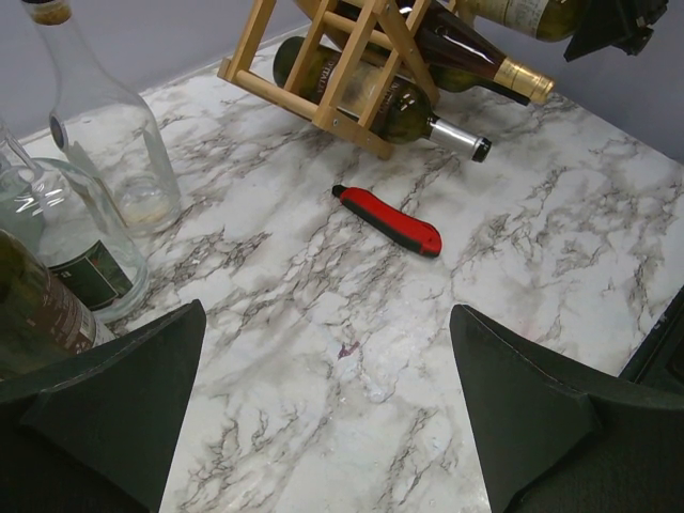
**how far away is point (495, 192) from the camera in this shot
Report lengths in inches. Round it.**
roughly 22 in

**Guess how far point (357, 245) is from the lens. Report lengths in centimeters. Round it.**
roughly 50 cm

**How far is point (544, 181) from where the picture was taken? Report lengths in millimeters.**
roughly 587 mm

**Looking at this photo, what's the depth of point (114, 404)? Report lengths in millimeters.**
roughly 92 mm

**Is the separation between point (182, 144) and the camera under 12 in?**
nope

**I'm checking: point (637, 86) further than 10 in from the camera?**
yep

